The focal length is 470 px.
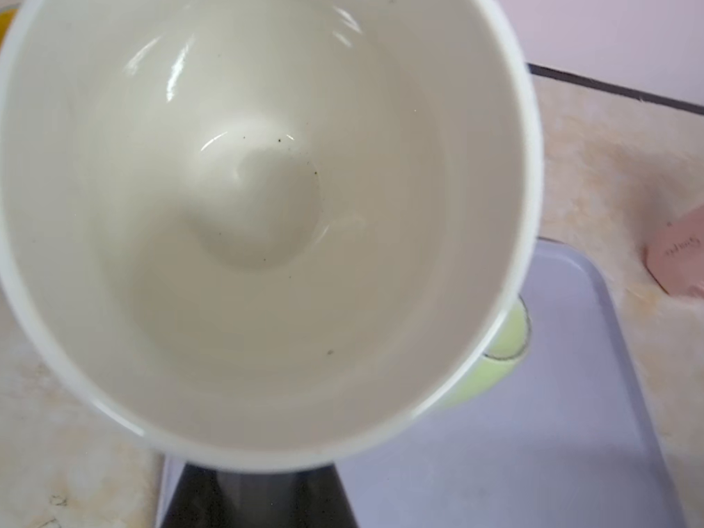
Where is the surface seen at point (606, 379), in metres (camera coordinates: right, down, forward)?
(0.204, 0.085, 0.463)

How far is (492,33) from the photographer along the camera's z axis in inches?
2.92

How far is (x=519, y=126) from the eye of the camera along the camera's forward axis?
0.077m

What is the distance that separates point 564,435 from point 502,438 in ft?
0.181

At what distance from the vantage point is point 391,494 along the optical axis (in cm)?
34.9

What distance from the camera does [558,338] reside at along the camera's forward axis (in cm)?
46.0

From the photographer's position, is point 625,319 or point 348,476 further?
point 625,319

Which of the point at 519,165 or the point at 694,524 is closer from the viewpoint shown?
the point at 519,165

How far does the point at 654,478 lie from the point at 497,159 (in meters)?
0.443

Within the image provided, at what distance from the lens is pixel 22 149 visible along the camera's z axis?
60 millimetres

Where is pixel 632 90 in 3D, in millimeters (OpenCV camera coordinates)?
(373, -228, 713)

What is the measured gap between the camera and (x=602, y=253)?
0.530 m

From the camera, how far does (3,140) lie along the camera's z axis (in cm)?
5.6

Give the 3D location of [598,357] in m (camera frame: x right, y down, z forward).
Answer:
(0.202, 0.069, 0.470)

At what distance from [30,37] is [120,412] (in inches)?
2.02

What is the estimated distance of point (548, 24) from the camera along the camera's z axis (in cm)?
61.4

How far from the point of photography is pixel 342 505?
0.079 m

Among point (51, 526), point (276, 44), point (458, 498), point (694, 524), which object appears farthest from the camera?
point (694, 524)

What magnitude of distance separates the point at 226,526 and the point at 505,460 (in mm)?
355

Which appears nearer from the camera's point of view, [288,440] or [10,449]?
[288,440]

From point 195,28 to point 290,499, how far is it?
80 mm

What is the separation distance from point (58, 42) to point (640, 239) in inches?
23.55

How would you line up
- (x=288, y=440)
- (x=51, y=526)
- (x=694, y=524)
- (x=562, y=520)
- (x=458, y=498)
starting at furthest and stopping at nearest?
(x=694, y=524), (x=562, y=520), (x=458, y=498), (x=51, y=526), (x=288, y=440)
